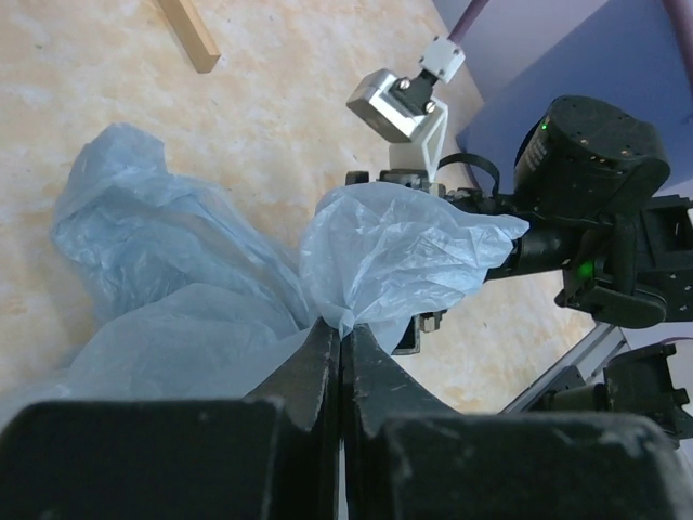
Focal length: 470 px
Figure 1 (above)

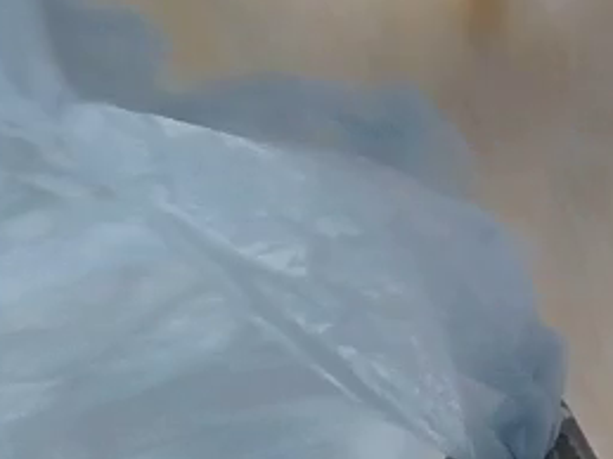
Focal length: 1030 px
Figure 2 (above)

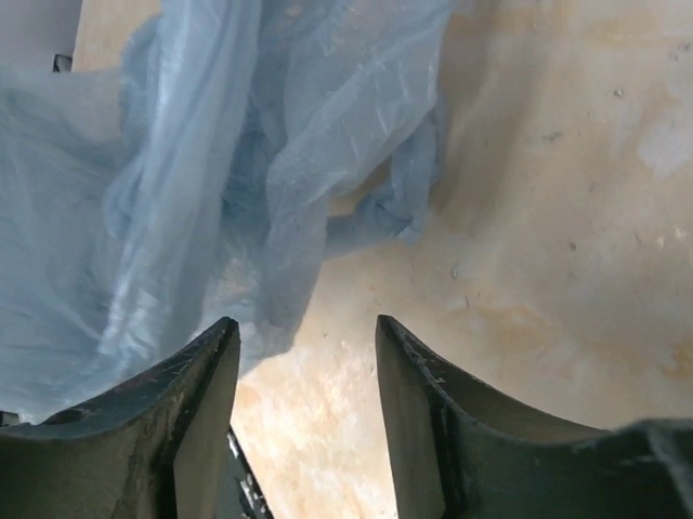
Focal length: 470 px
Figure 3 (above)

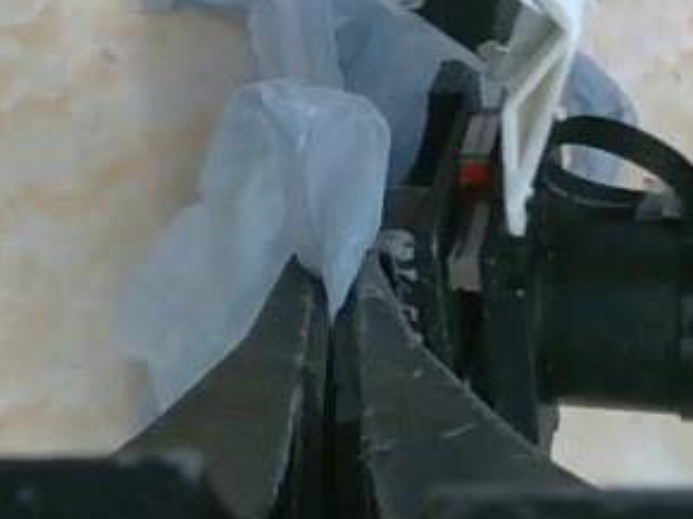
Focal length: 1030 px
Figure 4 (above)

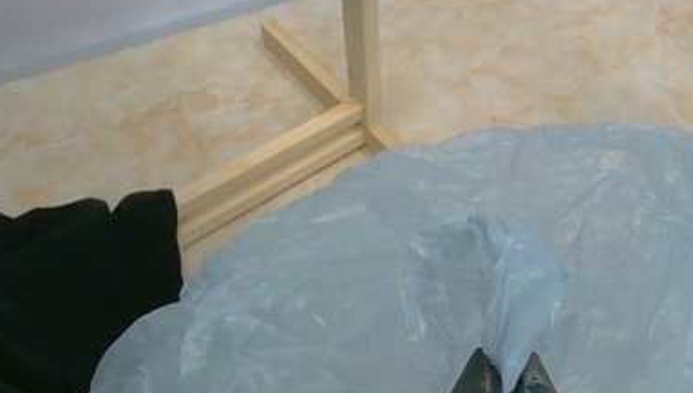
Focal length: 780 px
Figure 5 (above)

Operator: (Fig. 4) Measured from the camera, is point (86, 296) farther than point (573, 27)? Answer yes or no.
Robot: Yes.
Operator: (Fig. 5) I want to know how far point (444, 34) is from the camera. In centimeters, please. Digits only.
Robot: 69.5
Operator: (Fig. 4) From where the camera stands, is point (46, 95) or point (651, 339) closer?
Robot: point (651, 339)
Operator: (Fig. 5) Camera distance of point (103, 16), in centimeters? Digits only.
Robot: 71.0
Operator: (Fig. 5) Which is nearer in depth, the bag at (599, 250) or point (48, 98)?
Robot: bag at (599, 250)
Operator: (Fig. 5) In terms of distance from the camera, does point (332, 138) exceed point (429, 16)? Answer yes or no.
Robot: No.
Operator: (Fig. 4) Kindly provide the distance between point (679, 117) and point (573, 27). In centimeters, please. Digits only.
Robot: 29.3
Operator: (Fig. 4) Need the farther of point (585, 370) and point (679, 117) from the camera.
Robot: point (679, 117)
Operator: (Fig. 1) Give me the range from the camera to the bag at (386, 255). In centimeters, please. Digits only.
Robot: 13.2
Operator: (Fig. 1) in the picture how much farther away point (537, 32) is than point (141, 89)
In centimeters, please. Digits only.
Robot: 39.9
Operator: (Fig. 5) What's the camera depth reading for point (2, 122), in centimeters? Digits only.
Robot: 64.7
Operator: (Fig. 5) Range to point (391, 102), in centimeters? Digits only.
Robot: 64.4
